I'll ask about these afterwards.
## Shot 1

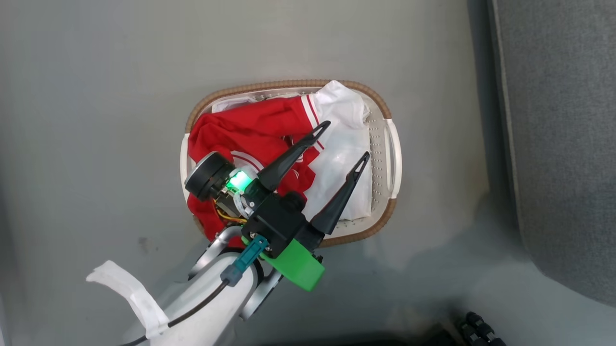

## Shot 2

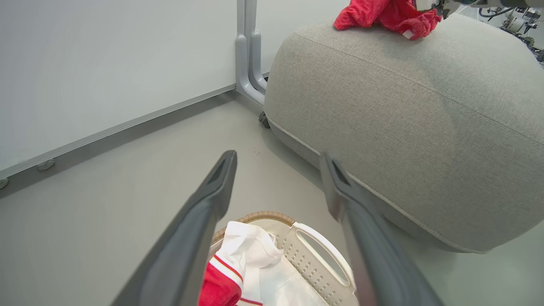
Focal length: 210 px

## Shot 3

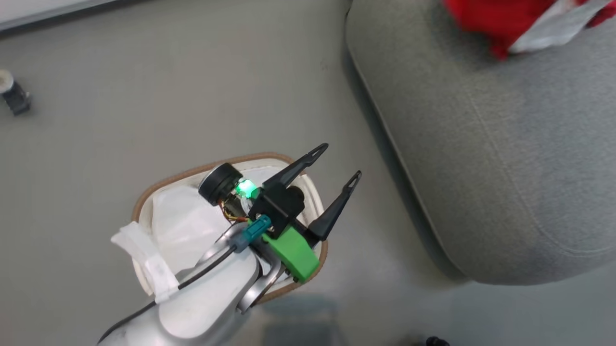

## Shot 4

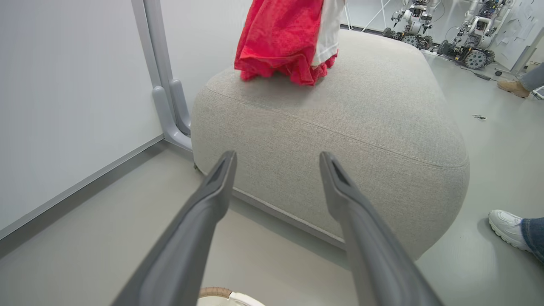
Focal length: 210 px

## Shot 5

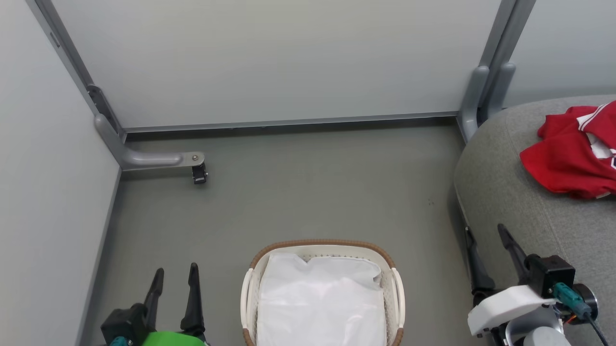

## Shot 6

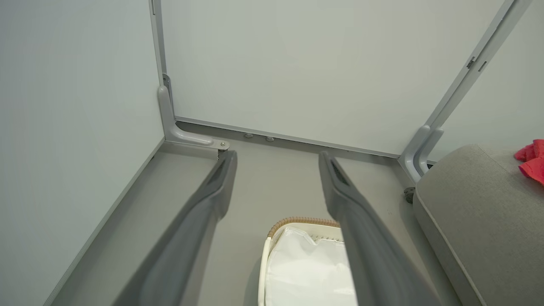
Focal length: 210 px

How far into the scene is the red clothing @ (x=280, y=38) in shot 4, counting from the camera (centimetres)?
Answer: 32.9 centimetres.
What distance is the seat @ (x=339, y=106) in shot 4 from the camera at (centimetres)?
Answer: 37.0 centimetres.
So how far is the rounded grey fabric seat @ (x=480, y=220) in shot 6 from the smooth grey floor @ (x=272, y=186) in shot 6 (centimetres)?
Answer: 53.9 centimetres.
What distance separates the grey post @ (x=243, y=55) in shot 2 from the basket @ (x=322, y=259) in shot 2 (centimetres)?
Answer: 61.5 centimetres.
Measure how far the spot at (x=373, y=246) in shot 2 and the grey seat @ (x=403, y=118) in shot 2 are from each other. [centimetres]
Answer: 32.9 centimetres.
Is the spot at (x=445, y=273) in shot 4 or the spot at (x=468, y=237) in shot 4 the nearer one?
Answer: The spot at (x=445, y=273) in shot 4.
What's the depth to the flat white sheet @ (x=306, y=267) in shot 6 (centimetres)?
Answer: 46.3 centimetres.
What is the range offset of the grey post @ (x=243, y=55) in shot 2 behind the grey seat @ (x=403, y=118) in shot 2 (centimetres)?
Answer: 34.4 centimetres.
